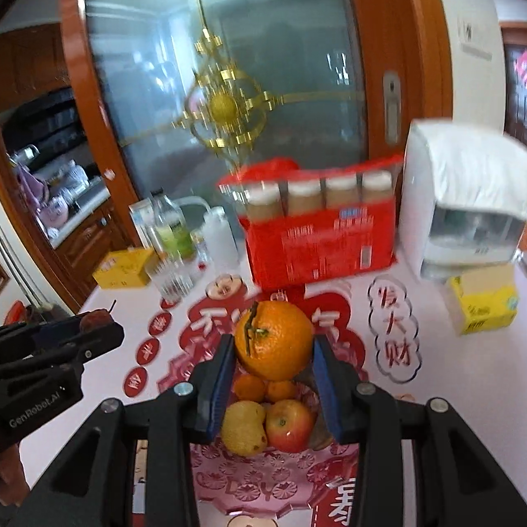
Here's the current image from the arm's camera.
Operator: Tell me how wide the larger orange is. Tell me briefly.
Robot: The larger orange has a width of 0.035 m.
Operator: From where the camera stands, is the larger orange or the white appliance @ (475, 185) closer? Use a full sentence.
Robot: The larger orange and the white appliance @ (475, 185) differ in depth, and the closer of them is the larger orange.
